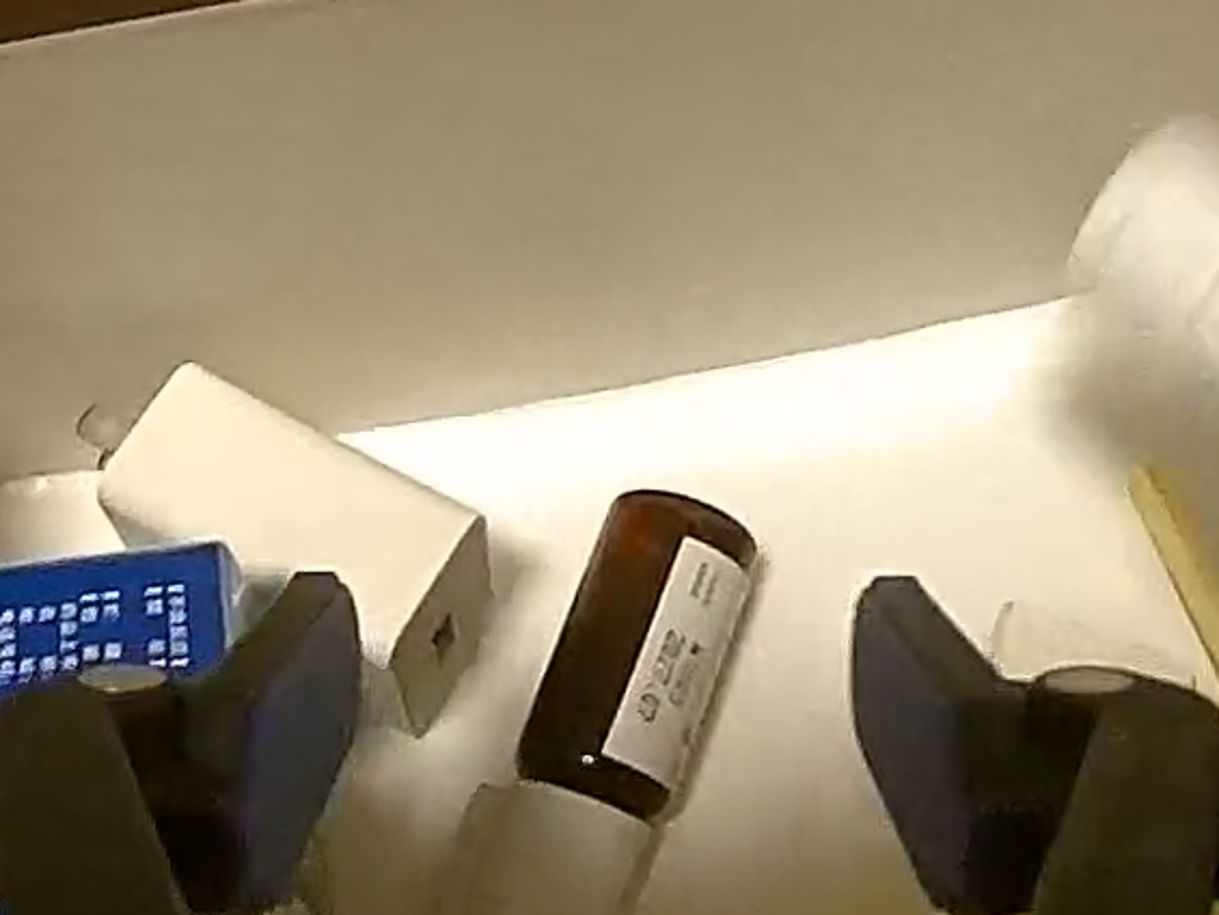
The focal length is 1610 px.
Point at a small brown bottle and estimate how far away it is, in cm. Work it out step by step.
Pixel: (631, 680)
Opposite edges: (589, 798), (695, 501)
Size in the image = sqrt((695 - 589)**2 + (798 - 501)**2) = 315 px
True size ~ 4.7 cm
Depth = focal length * true size / size in the image = 1610 * 4.7 / 315 = 24.0 cm
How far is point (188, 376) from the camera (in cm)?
23.0
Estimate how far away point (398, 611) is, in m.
0.211
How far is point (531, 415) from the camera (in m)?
0.273
